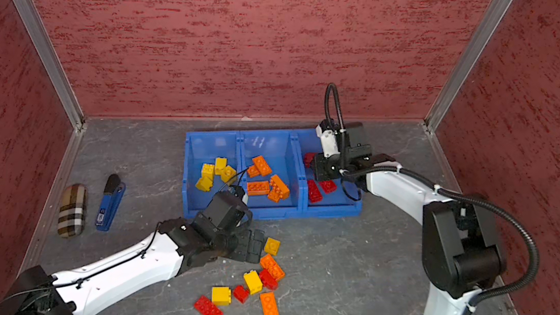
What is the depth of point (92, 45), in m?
1.064
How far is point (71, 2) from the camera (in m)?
0.961
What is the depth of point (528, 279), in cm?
46.6
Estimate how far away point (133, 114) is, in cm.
127.7
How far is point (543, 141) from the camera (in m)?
0.820
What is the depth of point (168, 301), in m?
0.868
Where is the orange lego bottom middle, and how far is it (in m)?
(269, 303), 0.857 m
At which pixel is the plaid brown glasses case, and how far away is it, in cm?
(73, 200), 100.1 cm
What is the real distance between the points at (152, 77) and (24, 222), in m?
0.542
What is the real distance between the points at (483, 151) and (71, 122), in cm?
126.6
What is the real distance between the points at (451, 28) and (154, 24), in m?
0.805
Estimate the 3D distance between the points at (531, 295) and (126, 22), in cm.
119.6
